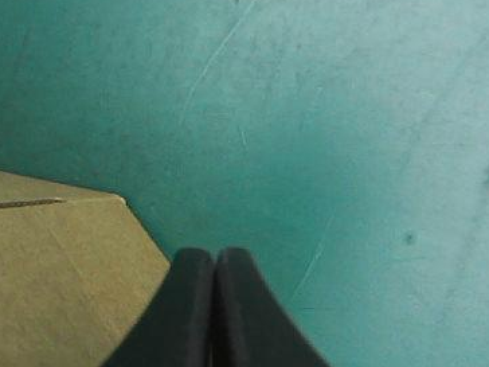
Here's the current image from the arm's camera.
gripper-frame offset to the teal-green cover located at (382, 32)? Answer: 6.7 centimeters to the right, then 1.4 centimeters up, then 15.1 centimeters forward.
